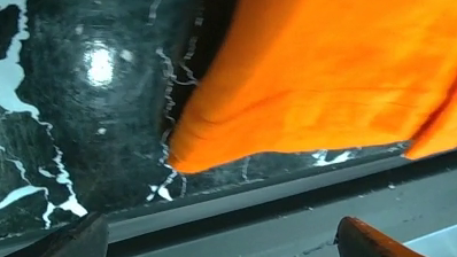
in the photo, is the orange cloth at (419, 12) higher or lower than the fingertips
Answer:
higher
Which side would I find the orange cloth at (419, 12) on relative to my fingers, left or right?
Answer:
right
